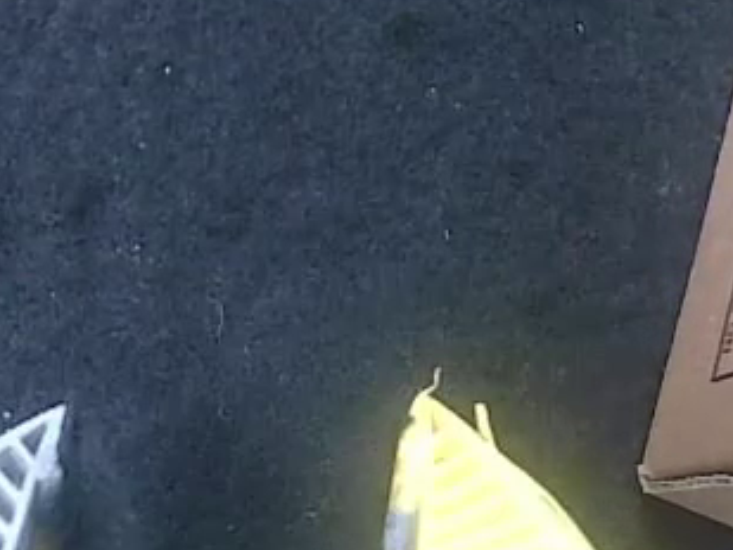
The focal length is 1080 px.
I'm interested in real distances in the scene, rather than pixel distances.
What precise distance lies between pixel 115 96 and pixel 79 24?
0.54 inches

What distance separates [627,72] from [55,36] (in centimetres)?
9.8

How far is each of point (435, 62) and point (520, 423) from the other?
62 millimetres

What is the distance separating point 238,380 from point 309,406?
0.038 ft

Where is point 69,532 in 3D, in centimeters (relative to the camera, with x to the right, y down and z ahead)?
(-4.2, 3.7, 15.0)

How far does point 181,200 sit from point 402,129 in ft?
0.130

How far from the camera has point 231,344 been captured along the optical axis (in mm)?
165

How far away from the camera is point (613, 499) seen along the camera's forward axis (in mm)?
176

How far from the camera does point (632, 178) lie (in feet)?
0.631

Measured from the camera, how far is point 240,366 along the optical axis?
165 millimetres

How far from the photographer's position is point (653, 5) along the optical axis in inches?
7.97

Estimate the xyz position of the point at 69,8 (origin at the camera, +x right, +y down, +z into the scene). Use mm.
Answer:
(-48, -44, 172)

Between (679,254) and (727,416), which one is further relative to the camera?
(679,254)

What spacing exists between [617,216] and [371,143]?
43 mm

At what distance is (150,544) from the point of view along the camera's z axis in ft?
0.506

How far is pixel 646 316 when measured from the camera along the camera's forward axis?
18.6cm

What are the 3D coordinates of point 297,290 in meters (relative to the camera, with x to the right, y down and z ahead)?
(-0.011, 0.002, 0.171)

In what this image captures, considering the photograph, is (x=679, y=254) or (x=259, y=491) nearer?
(x=259, y=491)

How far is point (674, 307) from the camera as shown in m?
0.188

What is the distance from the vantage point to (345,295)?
173 mm
